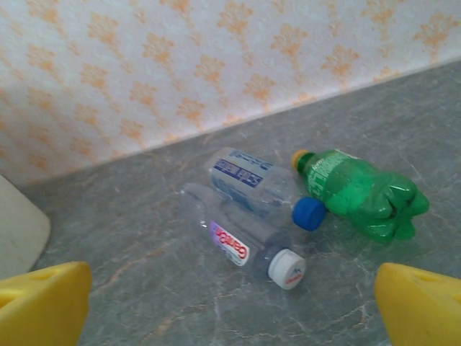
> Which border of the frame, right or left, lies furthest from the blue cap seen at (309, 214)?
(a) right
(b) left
b
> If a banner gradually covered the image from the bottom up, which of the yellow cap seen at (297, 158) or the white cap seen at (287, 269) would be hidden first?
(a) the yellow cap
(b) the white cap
b
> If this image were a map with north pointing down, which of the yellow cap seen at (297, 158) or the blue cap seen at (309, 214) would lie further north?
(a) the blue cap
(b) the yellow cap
a
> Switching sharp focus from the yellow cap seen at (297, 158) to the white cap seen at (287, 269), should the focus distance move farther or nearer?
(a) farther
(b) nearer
b
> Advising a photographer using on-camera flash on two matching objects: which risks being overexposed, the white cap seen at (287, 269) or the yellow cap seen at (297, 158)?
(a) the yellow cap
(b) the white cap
b
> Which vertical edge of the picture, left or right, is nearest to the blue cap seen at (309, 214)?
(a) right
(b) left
a
